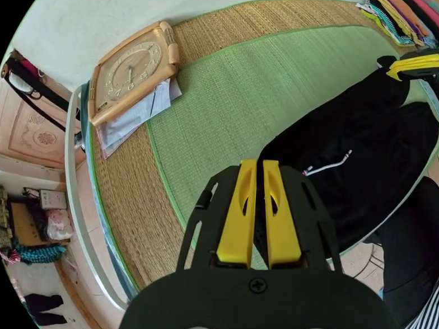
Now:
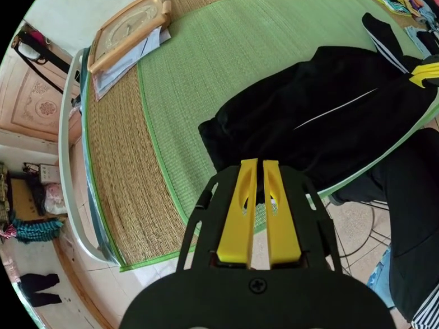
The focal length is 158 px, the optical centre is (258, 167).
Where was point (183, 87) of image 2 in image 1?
[204, 162]
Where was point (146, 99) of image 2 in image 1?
[164, 171]
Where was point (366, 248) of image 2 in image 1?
[366, 271]
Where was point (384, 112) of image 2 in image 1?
[391, 178]
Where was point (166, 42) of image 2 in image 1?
[176, 99]
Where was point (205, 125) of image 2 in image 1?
hidden
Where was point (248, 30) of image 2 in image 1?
[267, 92]
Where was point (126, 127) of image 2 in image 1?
[146, 197]
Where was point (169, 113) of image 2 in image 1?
[194, 191]
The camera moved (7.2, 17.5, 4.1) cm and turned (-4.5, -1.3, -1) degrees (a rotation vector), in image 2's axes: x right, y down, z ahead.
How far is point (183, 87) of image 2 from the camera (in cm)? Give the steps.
Match in image 1: (204, 162)
Lens distortion: too large to triangulate
Depth ≈ 37.7 cm
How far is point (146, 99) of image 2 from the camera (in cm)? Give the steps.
Match in image 1: (164, 171)
Lens distortion: too large to triangulate
Depth ≈ 37.2 cm
